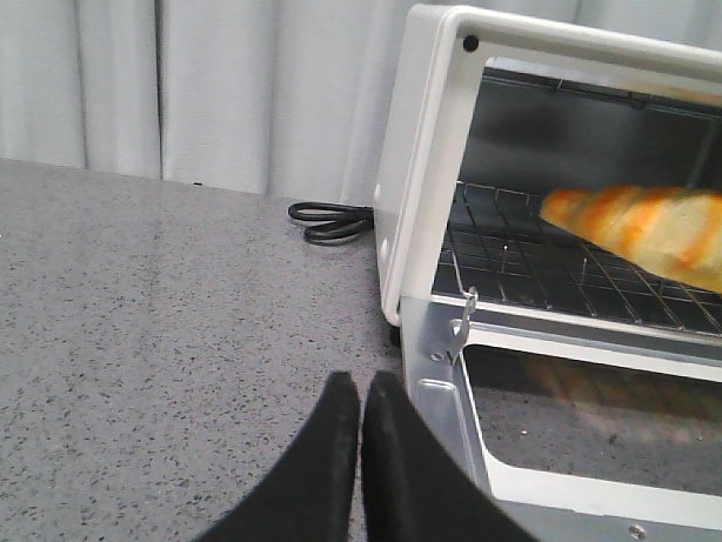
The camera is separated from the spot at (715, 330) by 41 cm.
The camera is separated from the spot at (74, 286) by 40 cm.
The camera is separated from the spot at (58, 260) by 43 cm.
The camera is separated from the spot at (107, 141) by 60 cm.
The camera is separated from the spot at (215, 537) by 6 cm.
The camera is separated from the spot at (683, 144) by 52 cm.
